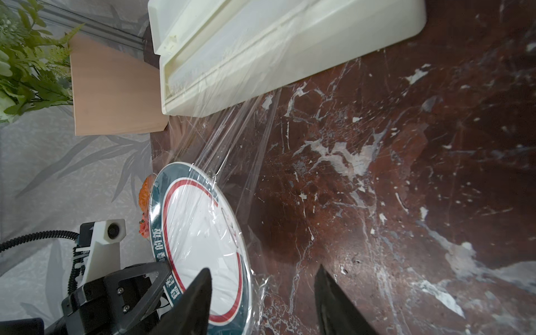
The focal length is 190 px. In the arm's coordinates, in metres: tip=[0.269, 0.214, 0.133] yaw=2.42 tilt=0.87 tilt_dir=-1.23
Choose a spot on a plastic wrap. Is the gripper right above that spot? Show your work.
Plastic wrap: pixel (232, 139)
Going straight down, the gripper lands at: (357, 217)
Offset right in the picture: about -0.200 m
Offset up in the picture: about 0.078 m
Picture right, in the arm's axes = (cos(yaw), sin(yaw)) = (cos(2.42), sin(2.42)) = (-0.751, 0.661)
Picture up, in the arm's axes = (-sin(yaw), cos(yaw)) = (-0.661, -0.751)
Move = offset right * picture right + offset up * picture up = -0.200 * (-0.751, 0.661) + 0.078 * (-0.661, -0.751) = (0.099, -0.191) m
Goal = tip + move = (0.269, 0.214) + (0.099, -0.191) = (0.368, 0.023) m
Distance to move = sqrt(0.099^2 + (-0.191)^2) = 0.215 m
Lined up (within 0.02 m)? 0.215 >= 0.02, so no
